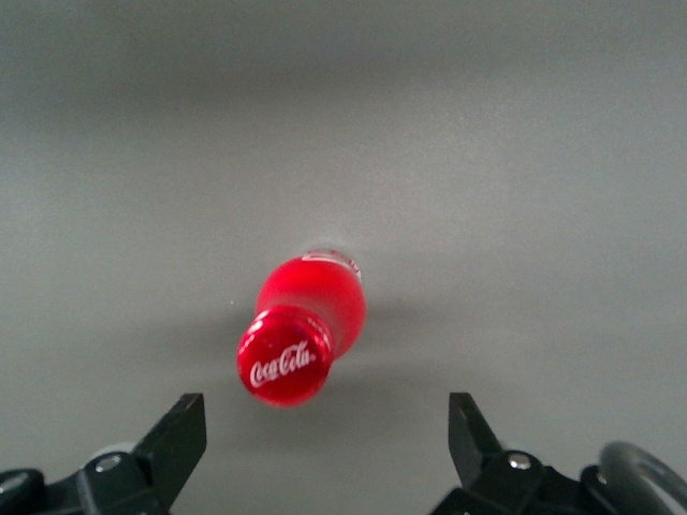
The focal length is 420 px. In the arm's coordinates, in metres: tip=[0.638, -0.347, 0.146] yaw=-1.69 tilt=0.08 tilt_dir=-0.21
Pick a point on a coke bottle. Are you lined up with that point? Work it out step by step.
Coke bottle: at (305, 338)
Going straight down, the gripper lands at: (322, 400)
Offset right in the image ≈ -0.006 m
Offset up in the image ≈ 0.023 m
Image right, in the arm's axes = (cos(yaw), sin(yaw)) = (cos(-1.69), sin(-1.69)) = (-0.119, -0.993)
Image up, in the arm's axes = (-sin(yaw), cos(yaw)) = (0.993, -0.119)
Move = offset right × image right + offset up × image up = -0.006 × (-0.119, -0.993) + 0.023 × (0.993, -0.119) = (0.024, 0.003) m
Goal = tip + move = (0.638, -0.347) + (0.024, 0.003) = (0.662, -0.344) m
Distance to move = √(0.024² + 0.003²) = 0.024 m
Lined up (within 0.02 m)? 0.024 ≥ 0.02, so no
